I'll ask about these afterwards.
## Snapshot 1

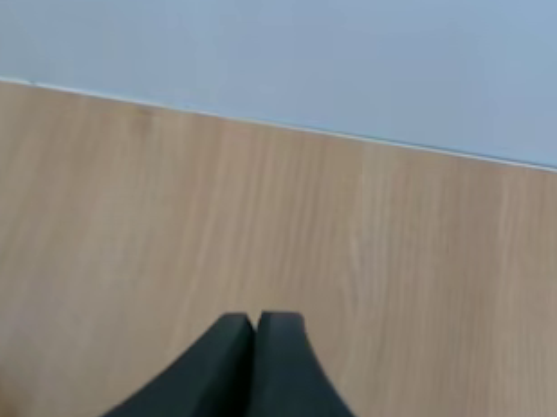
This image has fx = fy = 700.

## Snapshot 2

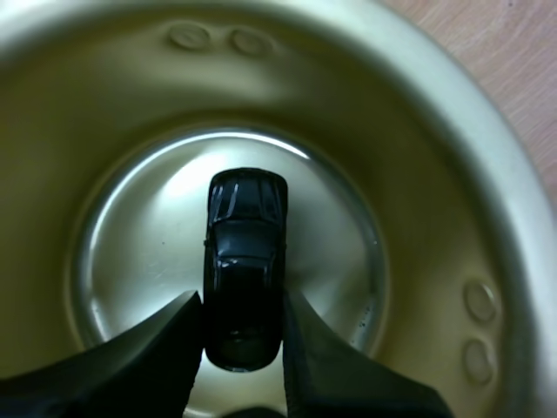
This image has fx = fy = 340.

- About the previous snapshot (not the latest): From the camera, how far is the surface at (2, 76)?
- 0.431 metres
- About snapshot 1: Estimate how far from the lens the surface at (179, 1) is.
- 0.326 metres
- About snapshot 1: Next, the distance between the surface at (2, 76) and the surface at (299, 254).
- 0.213 metres
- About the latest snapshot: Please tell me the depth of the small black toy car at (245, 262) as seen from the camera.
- 0.103 metres
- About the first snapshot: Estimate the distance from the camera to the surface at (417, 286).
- 0.372 metres
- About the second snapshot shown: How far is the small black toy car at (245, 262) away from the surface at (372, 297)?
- 0.062 metres
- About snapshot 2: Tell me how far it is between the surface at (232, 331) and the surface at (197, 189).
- 0.060 metres
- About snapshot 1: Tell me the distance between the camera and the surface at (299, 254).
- 0.382 metres
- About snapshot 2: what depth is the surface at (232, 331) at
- 0.106 metres
